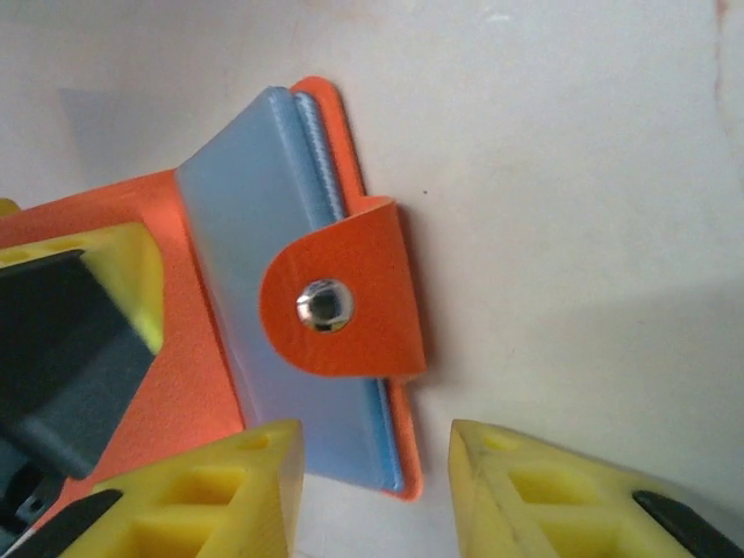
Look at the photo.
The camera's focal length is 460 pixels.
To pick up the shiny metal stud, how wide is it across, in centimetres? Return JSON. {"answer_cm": 1.0}
